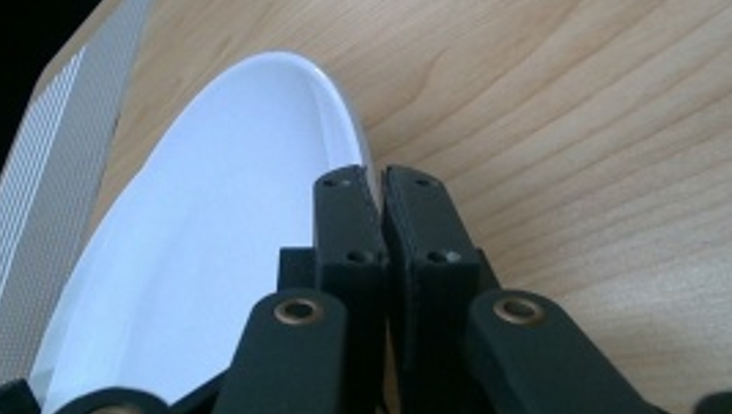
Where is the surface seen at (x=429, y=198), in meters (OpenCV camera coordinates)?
(0.009, -0.001, 0.092)

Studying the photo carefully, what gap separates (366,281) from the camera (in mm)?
77

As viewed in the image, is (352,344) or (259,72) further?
(259,72)

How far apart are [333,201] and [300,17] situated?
0.633ft

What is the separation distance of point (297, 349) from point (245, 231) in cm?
14.1

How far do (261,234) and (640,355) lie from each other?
0.115m

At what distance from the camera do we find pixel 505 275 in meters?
0.143

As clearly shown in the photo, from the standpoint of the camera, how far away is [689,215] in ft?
0.391

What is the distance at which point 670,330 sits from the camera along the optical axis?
0.114 m

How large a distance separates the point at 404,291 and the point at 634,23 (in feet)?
0.335

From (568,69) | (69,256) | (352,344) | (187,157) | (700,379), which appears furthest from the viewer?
(69,256)

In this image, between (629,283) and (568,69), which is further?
(568,69)

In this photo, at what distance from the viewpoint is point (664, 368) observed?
11.3cm

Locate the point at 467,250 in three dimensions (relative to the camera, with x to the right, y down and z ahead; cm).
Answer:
(1.3, 0.6, 7.8)

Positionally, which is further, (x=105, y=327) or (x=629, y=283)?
(x=105, y=327)

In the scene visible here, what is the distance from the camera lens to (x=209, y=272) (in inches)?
8.23

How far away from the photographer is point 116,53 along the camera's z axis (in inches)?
18.78

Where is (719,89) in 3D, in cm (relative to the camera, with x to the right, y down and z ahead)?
(7.1, -2.4, 12.3)

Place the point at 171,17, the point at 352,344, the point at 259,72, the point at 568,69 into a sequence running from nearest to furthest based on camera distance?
the point at 352,344
the point at 568,69
the point at 259,72
the point at 171,17

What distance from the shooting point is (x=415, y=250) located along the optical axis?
7.7 centimetres

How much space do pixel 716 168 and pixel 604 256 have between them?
0.027 metres

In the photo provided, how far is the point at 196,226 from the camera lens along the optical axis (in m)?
0.220

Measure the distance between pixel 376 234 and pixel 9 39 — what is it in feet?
4.962
